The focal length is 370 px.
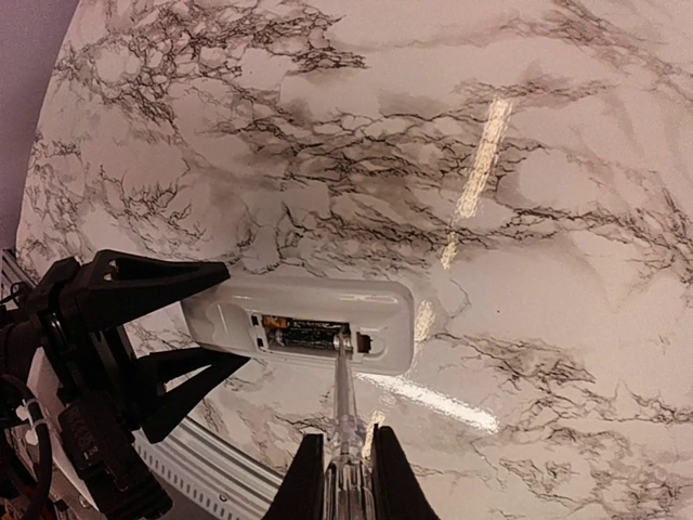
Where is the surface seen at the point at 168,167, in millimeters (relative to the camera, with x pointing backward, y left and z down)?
(-349, 174, -92)

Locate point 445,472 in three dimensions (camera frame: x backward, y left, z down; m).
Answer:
(-0.275, -0.092, 0.184)

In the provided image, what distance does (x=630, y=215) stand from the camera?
216mm

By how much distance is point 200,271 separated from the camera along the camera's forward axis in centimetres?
18.3

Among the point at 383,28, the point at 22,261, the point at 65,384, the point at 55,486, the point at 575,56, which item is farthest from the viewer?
the point at 55,486

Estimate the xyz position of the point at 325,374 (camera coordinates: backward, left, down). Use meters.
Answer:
(-0.304, 0.011, 0.098)

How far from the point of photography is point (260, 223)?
12.44 inches

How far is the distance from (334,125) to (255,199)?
0.093 m

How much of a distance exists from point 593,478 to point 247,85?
1.543 ft

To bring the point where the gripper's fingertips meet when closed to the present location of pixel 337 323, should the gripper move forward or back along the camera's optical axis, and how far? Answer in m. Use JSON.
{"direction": "forward", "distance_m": 0.076}

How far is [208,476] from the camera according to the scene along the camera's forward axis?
1.193 feet

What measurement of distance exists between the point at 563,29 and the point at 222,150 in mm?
314

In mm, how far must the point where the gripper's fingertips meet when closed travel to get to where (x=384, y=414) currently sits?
214

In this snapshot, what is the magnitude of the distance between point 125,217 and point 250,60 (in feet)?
0.731

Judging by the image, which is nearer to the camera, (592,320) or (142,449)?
(592,320)

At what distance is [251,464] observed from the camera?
341mm

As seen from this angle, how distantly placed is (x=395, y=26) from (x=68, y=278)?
0.956ft

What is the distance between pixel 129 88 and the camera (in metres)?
0.369

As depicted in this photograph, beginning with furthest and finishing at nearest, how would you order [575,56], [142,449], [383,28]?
[142,449] → [383,28] → [575,56]

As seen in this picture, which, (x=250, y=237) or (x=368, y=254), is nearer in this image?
(x=368, y=254)

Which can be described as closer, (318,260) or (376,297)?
(376,297)

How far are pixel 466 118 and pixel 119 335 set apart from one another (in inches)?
10.90

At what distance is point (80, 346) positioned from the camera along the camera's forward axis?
143mm

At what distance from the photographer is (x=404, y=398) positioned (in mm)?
283

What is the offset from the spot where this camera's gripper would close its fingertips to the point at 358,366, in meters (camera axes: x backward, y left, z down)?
(-0.082, -0.008, 0.002)

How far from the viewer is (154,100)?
354mm

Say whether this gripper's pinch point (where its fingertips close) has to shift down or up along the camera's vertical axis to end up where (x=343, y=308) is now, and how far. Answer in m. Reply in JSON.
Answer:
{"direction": "up", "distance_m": 0.028}
